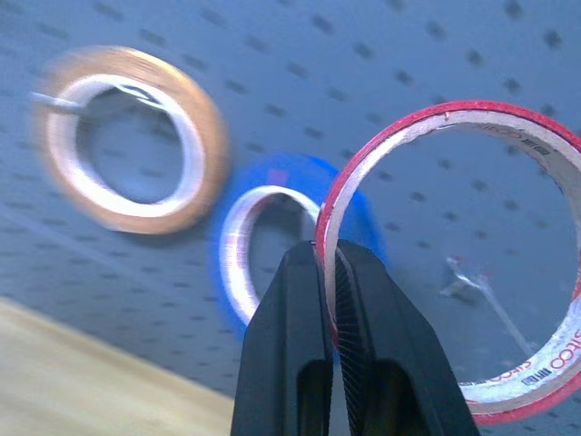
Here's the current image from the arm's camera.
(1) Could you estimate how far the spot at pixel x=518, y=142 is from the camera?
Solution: About 3.4 in.
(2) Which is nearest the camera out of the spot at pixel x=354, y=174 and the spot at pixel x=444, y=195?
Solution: It looks like the spot at pixel x=354, y=174 is nearer.
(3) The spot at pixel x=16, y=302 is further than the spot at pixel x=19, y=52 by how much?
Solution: It's 4.1 in farther away.
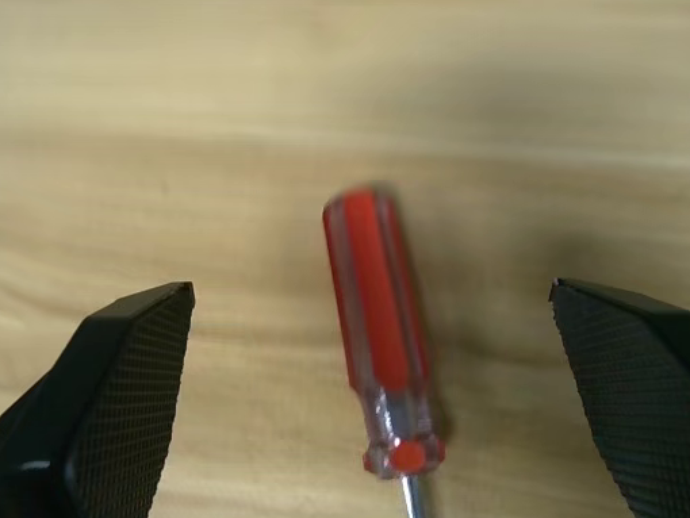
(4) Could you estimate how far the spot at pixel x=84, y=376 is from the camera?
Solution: About 2.5 in.
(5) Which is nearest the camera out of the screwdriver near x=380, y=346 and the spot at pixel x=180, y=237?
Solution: It looks like the screwdriver near x=380, y=346 is nearer.
